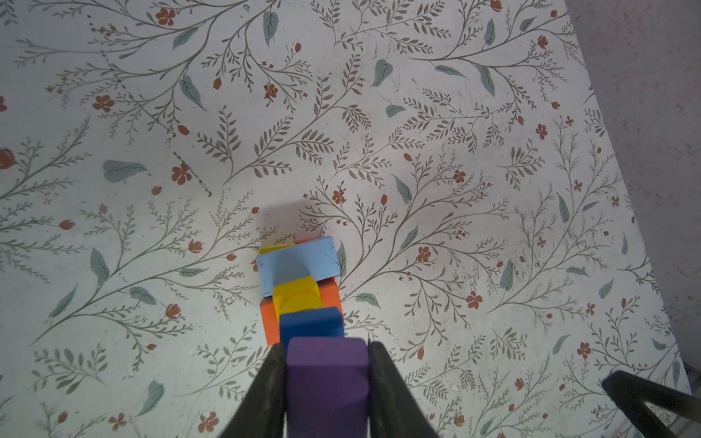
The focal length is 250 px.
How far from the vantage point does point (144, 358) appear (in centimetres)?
20.4

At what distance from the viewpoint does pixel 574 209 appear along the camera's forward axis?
0.300 m

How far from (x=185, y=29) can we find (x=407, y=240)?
0.918 feet

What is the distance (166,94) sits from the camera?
21.7 cm

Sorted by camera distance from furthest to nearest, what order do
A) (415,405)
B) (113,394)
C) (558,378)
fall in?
(558,378) → (113,394) → (415,405)

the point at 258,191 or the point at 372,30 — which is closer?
the point at 258,191

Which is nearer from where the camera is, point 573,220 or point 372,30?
point 372,30

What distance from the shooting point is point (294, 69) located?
24.0cm

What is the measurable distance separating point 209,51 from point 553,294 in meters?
0.442

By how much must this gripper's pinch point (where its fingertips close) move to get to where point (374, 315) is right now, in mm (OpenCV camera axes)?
(45, 41, 150)

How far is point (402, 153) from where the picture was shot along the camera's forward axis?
25.8 centimetres

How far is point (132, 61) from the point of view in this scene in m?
0.213

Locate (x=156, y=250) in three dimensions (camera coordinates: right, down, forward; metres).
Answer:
(-0.148, 0.027, 0.209)

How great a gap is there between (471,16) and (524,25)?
74 millimetres

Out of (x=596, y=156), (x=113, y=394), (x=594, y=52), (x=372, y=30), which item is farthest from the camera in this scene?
(x=594, y=52)

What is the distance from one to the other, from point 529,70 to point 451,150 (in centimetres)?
14.8

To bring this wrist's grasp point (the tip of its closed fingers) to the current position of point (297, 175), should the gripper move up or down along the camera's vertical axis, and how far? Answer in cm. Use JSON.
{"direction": "up", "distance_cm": 8.7}

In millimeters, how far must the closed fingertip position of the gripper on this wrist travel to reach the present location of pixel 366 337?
163

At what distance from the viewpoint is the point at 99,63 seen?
0.208 metres

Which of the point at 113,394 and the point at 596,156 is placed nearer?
the point at 113,394

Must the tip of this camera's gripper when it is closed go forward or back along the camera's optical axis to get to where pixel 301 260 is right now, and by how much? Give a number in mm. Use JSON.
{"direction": "forward", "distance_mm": 93}

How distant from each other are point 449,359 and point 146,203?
1.062 feet

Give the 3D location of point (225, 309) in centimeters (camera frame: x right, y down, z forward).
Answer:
(-9.2, 7.7, 21.8)

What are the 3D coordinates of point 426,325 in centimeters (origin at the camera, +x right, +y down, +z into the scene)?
(9.9, 10.6, 25.4)

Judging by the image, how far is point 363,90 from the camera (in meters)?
0.253

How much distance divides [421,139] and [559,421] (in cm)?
34.0

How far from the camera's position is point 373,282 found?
0.245m
